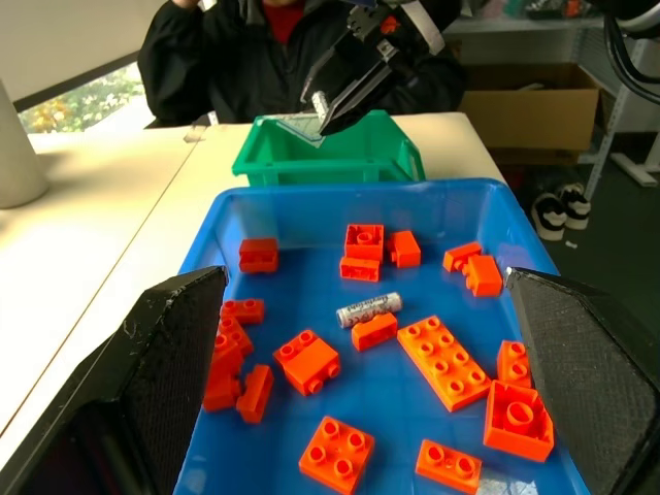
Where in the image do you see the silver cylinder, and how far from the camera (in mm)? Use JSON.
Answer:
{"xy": [368, 308], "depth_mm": 277}

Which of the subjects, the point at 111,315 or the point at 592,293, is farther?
the point at 111,315

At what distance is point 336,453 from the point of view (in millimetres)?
208

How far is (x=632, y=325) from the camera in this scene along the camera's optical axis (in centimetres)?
6.6

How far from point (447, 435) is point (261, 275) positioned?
0.181m

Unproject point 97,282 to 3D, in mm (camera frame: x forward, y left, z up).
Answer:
(353, 202, -28)

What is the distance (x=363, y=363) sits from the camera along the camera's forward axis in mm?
260

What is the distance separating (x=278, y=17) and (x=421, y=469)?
83.1cm

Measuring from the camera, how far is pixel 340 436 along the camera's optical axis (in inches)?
8.45

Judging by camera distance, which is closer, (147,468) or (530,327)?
(147,468)

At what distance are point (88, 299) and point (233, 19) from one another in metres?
0.678

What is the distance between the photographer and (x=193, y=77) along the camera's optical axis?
2.629 feet

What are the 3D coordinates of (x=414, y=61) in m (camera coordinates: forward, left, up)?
(0.294, -0.061, 0.137)

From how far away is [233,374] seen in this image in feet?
0.801

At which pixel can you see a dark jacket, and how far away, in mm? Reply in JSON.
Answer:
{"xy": [207, 61], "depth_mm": 810}

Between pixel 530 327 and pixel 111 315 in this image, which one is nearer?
pixel 530 327

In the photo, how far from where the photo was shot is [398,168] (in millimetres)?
335

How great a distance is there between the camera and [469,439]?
0.713 feet

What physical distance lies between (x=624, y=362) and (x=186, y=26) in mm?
895
